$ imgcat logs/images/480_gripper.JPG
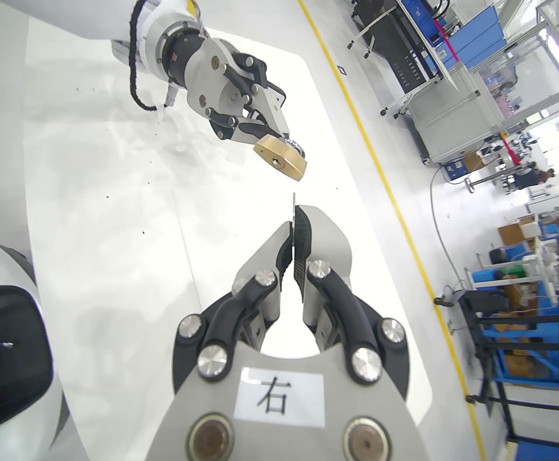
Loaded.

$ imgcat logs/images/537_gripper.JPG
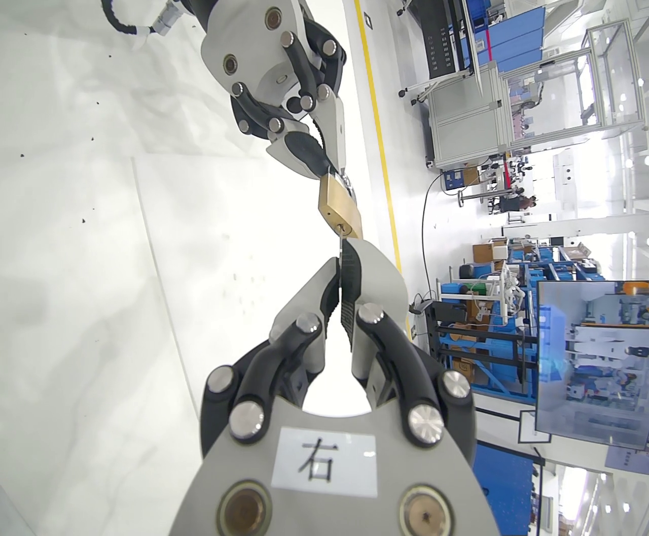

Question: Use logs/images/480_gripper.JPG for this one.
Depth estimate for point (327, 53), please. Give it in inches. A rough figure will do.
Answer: 82

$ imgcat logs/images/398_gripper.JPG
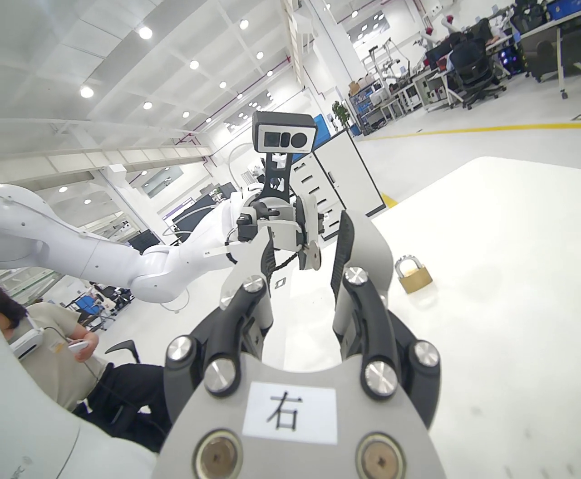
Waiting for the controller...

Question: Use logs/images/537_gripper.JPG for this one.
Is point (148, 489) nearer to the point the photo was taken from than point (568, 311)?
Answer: yes

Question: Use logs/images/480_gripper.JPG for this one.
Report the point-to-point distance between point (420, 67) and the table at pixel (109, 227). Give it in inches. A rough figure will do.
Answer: 114

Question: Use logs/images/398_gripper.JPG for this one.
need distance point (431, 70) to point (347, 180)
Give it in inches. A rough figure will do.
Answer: 129

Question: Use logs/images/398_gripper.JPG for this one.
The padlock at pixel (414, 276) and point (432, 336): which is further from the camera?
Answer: padlock at pixel (414, 276)

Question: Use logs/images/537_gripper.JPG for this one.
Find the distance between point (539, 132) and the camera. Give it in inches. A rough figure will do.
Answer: 85

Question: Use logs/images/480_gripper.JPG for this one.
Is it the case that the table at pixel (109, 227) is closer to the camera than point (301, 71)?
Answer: yes

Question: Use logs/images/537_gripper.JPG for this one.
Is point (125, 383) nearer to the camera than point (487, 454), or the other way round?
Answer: point (125, 383)

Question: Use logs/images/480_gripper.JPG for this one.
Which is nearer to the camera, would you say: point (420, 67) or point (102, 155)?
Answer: point (102, 155)

